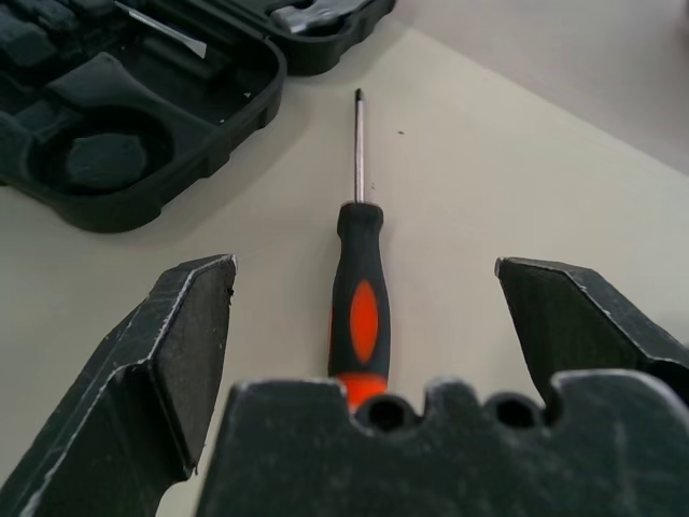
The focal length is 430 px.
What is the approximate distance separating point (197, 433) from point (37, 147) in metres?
0.17

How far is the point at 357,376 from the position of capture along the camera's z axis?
0.496 ft

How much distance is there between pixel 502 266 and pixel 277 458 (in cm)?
7.6

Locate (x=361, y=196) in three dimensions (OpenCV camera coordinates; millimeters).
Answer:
(11, -30, 217)

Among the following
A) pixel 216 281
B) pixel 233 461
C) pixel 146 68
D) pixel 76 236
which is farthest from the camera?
pixel 146 68

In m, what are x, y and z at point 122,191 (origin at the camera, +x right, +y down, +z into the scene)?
(-0.086, -0.025, 0.168)

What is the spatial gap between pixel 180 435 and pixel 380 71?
0.857 ft

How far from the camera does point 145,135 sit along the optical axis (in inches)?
7.66

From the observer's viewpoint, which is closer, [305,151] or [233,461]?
[233,461]

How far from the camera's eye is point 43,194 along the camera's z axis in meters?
0.17

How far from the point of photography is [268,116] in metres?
0.21

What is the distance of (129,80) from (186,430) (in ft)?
0.63

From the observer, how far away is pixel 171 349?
0.06m

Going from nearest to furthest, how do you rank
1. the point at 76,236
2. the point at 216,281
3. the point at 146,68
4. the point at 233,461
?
1. the point at 233,461
2. the point at 216,281
3. the point at 76,236
4. the point at 146,68

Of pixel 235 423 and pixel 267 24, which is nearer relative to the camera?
pixel 235 423

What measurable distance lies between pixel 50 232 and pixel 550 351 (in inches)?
7.68

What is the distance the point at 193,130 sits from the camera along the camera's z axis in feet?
0.63

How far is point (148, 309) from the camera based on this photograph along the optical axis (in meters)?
0.07

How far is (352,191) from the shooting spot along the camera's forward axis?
0.22 metres

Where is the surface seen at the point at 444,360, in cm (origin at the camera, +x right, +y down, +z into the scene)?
(4.5, 4.5, 18.1)

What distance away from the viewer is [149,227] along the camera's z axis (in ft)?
0.62

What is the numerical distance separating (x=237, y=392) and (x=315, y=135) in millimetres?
200
